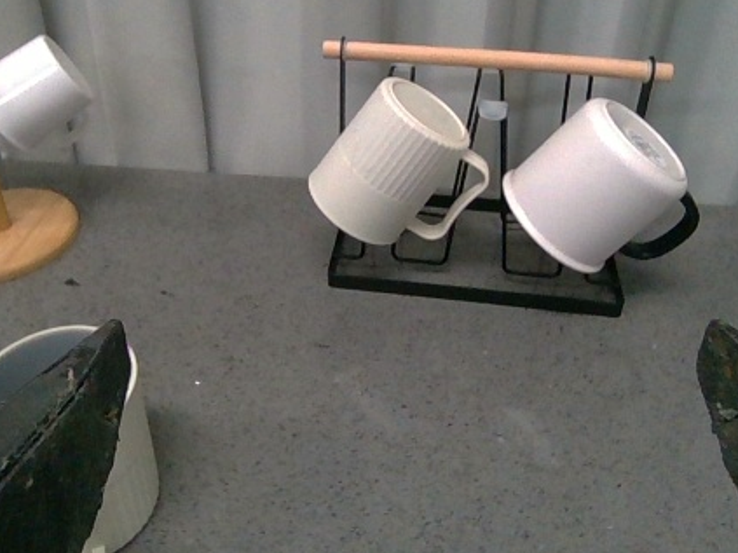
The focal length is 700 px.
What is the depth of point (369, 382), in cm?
45.9
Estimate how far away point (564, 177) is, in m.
0.452
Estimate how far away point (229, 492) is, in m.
0.390
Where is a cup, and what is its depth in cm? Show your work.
Location: (405, 140)
Endpoints: (352, 236), (451, 112)
Span in pixels = sqrt((451 - 352)^2 + (236 - 112)^2) = 159 px
Real span: about 11.2 cm
Distance from the camera = focal length * real span / span in pixels = 700 * 11.2 / 159 = 49.3 cm
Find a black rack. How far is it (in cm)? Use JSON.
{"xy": [487, 260], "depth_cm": 56.6}
